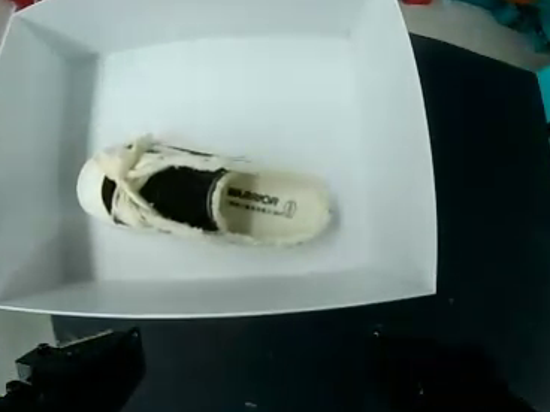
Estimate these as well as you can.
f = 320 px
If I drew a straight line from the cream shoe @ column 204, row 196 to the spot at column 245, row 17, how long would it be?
21.2cm.
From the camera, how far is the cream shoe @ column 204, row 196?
26.1cm.
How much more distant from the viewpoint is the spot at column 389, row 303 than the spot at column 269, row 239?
5.7cm.
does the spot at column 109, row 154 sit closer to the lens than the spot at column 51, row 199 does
Yes.
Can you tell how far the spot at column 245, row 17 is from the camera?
30.8cm.
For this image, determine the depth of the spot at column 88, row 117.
33.1cm.
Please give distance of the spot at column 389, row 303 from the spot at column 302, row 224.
15.5cm.
